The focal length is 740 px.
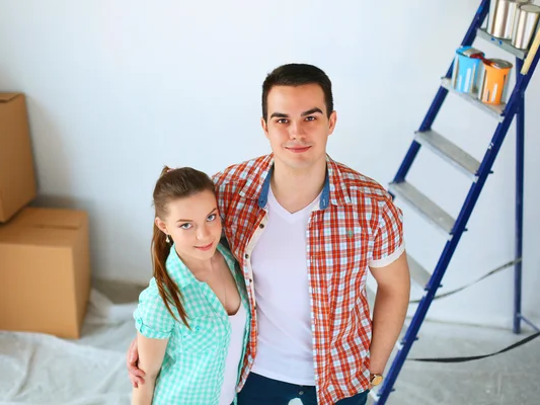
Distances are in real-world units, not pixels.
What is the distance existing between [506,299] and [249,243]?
5.95 feet

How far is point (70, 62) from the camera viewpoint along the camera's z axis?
9.97 ft

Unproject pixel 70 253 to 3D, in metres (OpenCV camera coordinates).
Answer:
(-0.81, 0.21, 2.99)

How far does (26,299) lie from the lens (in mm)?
3072

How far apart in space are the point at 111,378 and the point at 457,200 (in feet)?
5.12

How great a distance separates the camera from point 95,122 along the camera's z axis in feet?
10.3

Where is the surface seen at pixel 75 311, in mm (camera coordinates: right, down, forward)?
(-814, 456, 3089)

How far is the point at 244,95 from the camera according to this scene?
2.97 m

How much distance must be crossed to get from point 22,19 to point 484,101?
187cm

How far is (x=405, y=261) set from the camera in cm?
193

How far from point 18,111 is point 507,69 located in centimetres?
196

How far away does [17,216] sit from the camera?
3172mm

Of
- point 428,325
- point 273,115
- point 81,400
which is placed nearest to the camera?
point 273,115

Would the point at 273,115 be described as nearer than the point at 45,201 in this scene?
Yes

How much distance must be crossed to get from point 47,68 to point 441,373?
6.72 ft

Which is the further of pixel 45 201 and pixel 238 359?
pixel 45 201

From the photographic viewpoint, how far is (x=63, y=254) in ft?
9.81

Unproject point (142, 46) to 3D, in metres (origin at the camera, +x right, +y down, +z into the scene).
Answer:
(-0.51, -0.63, 2.96)

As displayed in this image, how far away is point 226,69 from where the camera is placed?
2.94m

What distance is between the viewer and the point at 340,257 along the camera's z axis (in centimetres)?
181

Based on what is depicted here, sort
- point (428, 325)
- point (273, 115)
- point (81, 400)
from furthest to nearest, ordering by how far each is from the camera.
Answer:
point (428, 325)
point (81, 400)
point (273, 115)

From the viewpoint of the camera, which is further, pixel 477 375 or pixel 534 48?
pixel 477 375

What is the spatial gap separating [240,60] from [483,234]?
1.25 meters
